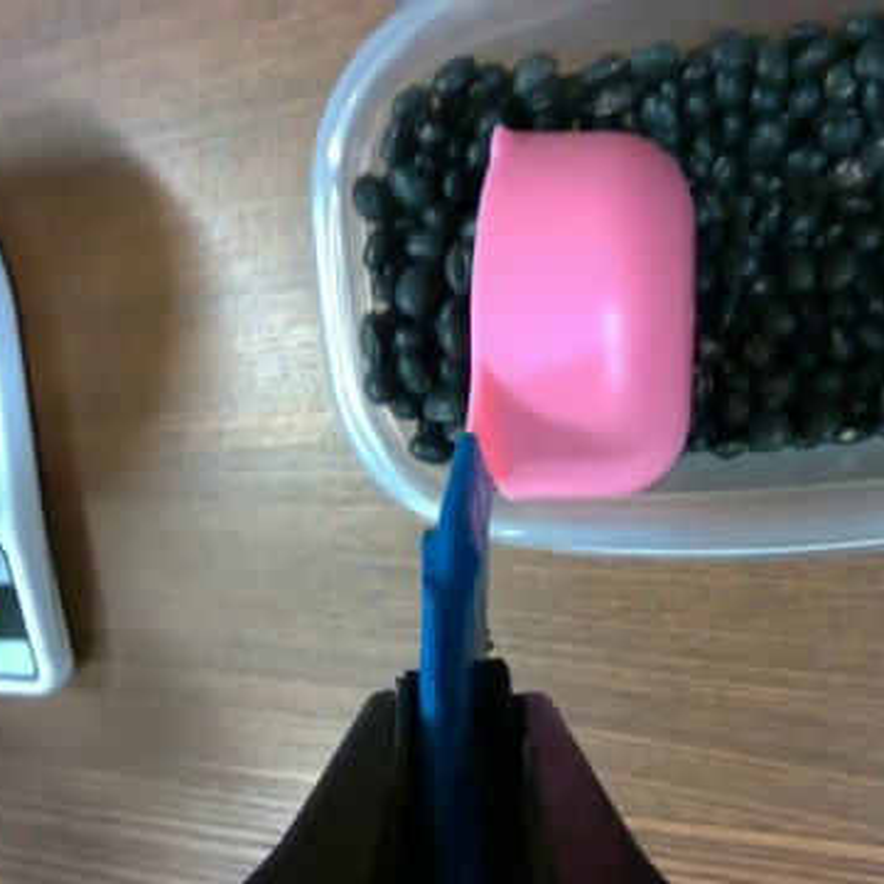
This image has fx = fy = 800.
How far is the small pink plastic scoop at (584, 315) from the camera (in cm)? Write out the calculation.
Real size ≈ 4.0 cm
Edge pixels: (469, 313), (693, 318)
Size in the image = sqrt((693 - 469)^2 + (318 - 313)^2) = 224 px
Distance = focal length * real size / size in the image = 800 * 4.0 / 224 = 14.3 cm
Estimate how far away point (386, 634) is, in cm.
26.4
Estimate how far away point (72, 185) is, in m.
0.29
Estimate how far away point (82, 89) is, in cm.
28.7
